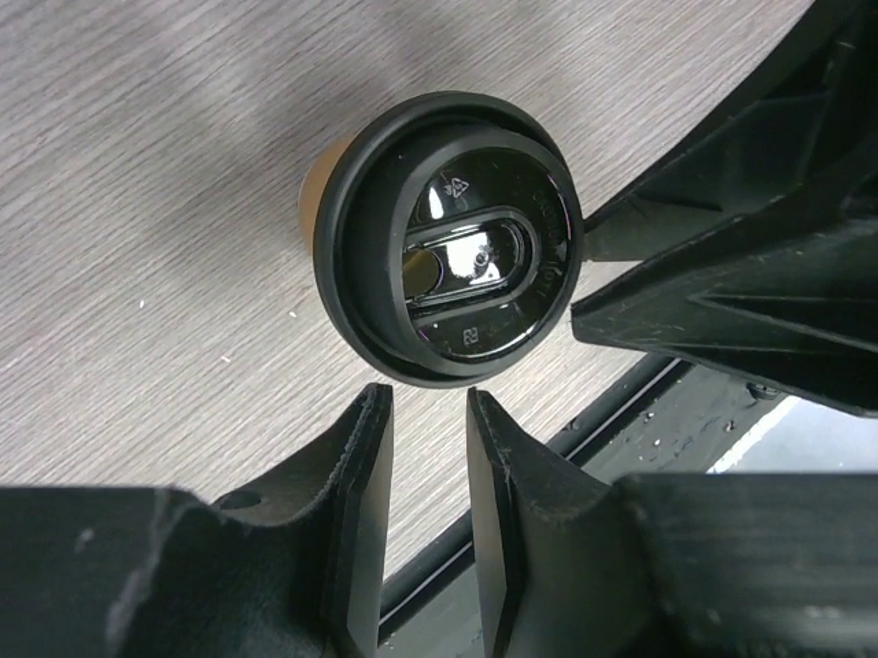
What is the distance between the camera and the black lid in centimeters? A rough figure will do. Return JSON. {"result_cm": 14}
For a two-finger grasp, how wide is the black lid in centimeters? A rough figure will do. Return JSON. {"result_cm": 8}
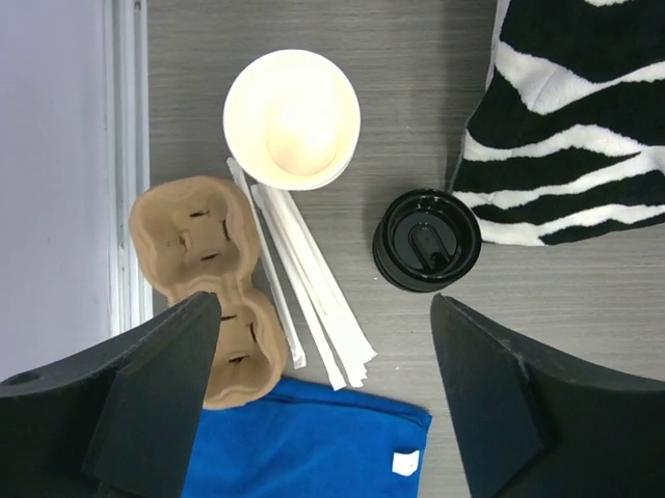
What is the distance between the camera and the blue cloth in centimeters? A rough figure will do. Return JSON. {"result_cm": 44}
For a two-finger grasp, how wide is the top cup in centimeters? A rough figure will do. Return JSON. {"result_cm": 9}
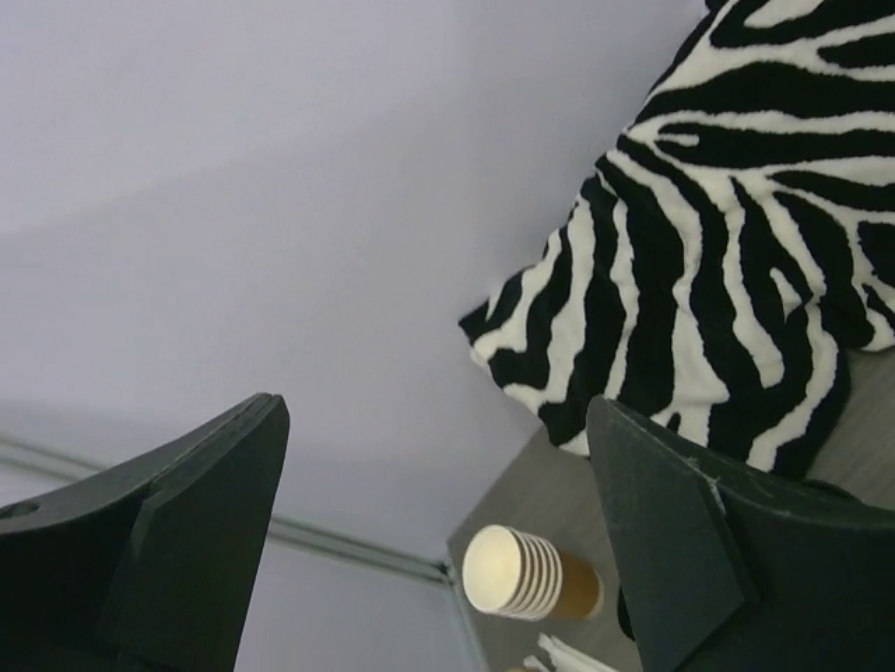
What is the distance between the camera and the cup located at (518, 577) in centimeters? A rough figure will do. Return JSON. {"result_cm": 56}
For a two-finger grasp, how wide is the cup located at (518, 577) in centimeters? A rough figure will do. Return JSON. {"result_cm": 8}
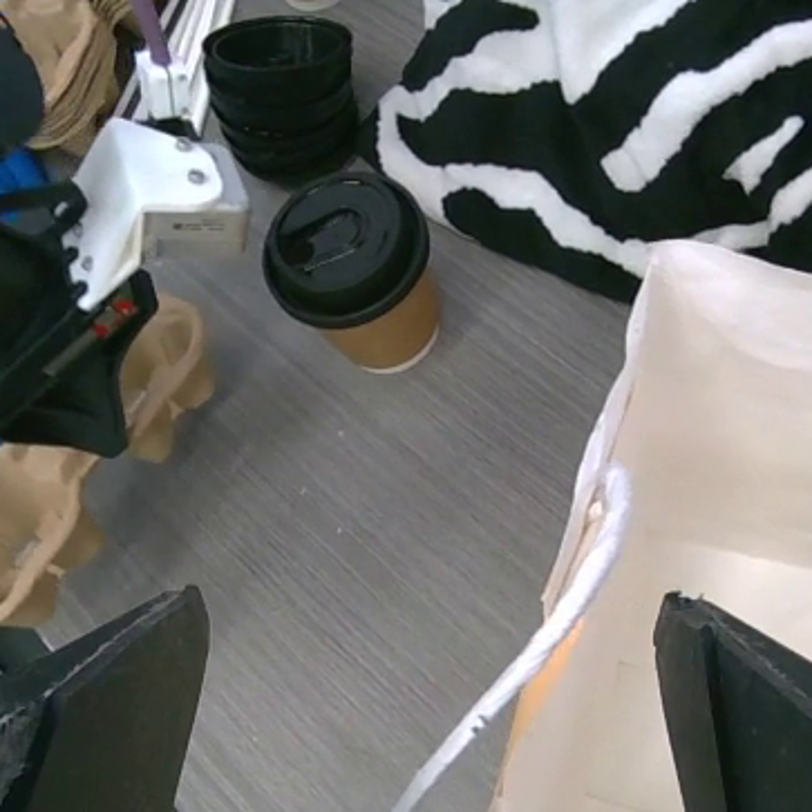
What is the distance between the camera and the lid located at (347, 242) in centimeters? A rough figure will do. Return JSON. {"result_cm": 44}
For a two-finger grasp, how wide is the lid located at (347, 242) in centimeters? A rough figure will do. Return JSON. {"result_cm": 9}
